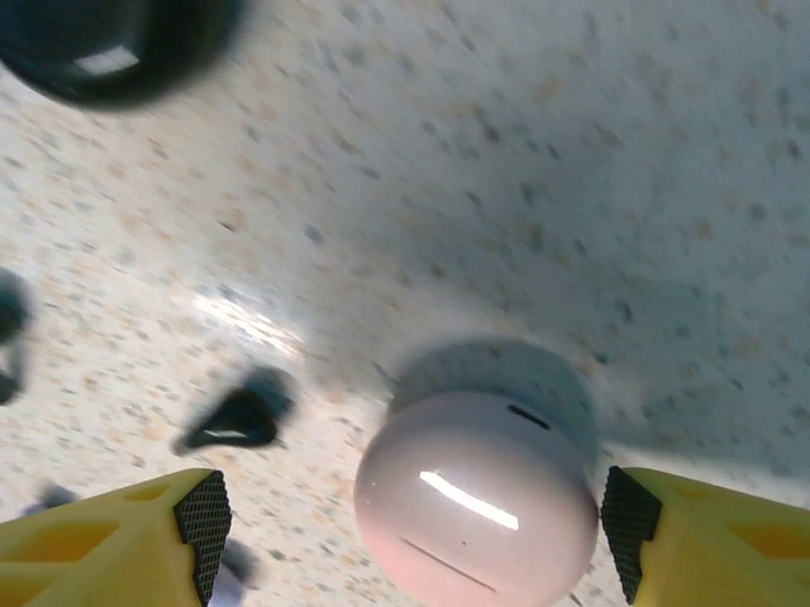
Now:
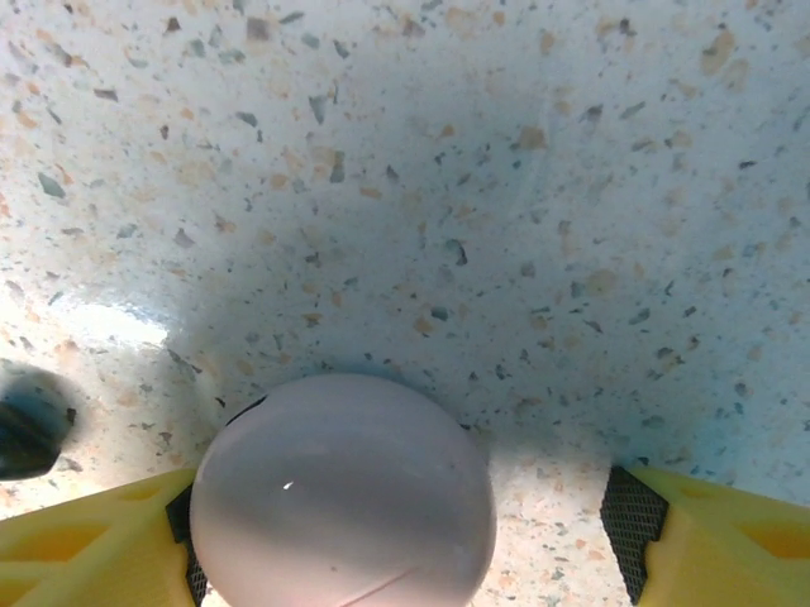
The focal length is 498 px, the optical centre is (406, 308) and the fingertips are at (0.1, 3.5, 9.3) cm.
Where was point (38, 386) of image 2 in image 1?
[269, 378]
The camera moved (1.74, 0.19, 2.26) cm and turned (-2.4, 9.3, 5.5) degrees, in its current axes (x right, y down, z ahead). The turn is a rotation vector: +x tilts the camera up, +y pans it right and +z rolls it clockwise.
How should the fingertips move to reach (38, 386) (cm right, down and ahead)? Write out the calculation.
Same point in image 1: (269, 378)
Lens distortion: small
Without the rotation = (269, 378) rotated by (2.4, -9.3, -5.5) degrees = (185, 378)
Disparity in x = 185 − 38 = 147 px
Pixels from centre = 185 − 406 = -221 px
Depth = (focal length × move right − pixels from centre × move ahead) / disparity = (498 × 1.74 − (-221) × 2.26) / 147 = (866.52 − (-499.46)) / 147 = 1365.98 / 147 = 9.3 cm
Right of the camera = (x − centre x) × depth / focal length = (38 − 406) × 9.3 / 498 = -6.9 cm
Down from the camera = (y − centre y) × depth / focal length = (386 − 308) × 9.3 / 498 = 1.5 cm
From the fingertips = (right, down, depth) − fingertips = (-6.9, 1.5, 9.3) − (0.1, 3.5, 9.3) = (-7.0, -2.0, 0.0) cm
Would the fingertips close on that exact spot? no
